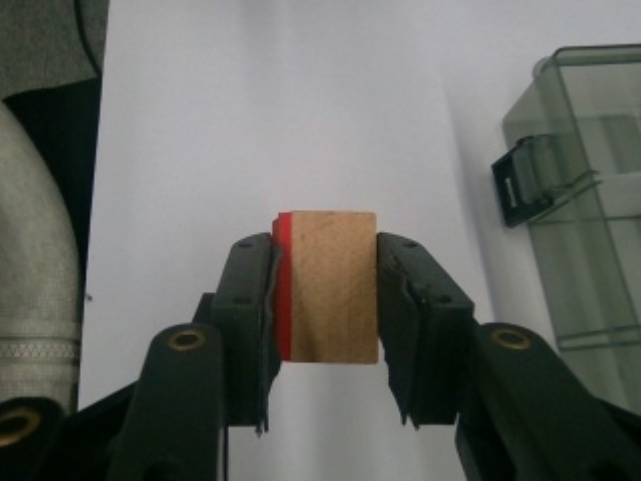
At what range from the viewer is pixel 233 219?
172 mm

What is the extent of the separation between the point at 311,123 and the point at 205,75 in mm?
53

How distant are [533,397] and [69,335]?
18.7 centimetres

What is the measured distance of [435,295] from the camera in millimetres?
75

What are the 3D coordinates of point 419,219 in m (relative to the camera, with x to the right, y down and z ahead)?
(0.039, -0.008, 0.178)

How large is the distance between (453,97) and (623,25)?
3.76 inches

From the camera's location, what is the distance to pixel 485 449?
0.067m

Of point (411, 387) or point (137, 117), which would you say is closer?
point (411, 387)

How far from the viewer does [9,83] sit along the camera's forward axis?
87.4cm

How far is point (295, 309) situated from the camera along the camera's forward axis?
0.301 ft

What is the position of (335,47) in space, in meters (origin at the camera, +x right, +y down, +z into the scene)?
(0.007, -0.089, 0.201)

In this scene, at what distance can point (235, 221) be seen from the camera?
172 mm

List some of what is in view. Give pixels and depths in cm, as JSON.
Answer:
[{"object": "block", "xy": [331, 287], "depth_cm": 9.3}]

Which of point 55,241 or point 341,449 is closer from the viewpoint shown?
point 341,449

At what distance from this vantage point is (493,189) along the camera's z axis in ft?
0.606

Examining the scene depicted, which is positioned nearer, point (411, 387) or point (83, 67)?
point (411, 387)

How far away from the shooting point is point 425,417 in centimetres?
7.8

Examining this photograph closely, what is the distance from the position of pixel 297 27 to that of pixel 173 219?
0.354ft
